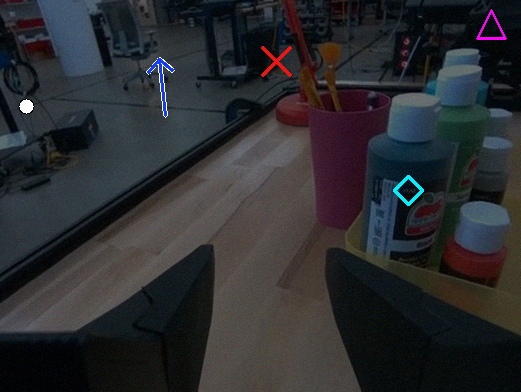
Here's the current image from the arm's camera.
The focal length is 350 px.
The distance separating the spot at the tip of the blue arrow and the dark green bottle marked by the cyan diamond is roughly 16.6 ft.
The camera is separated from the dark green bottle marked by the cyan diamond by 0.7 ft.
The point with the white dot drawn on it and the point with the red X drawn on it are 8.4 ft apart.
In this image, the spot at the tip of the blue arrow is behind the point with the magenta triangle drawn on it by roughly 13.5 ft.
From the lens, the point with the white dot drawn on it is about 11.1 ft away.
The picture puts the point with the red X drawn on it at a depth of 11.9 ft.
